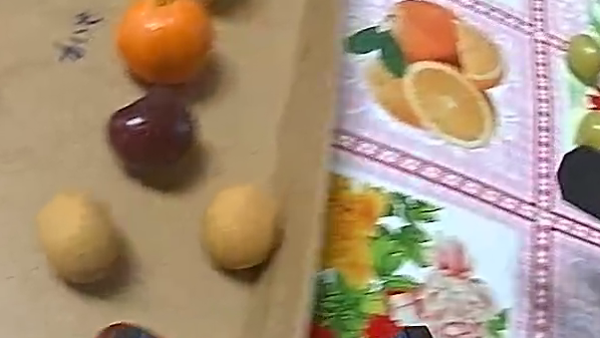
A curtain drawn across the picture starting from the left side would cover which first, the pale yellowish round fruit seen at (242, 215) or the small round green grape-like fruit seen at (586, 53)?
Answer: the pale yellowish round fruit
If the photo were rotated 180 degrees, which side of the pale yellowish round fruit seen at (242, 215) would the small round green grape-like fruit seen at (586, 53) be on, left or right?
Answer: left
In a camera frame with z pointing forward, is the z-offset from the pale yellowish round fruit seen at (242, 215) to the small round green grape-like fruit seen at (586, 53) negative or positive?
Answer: positive
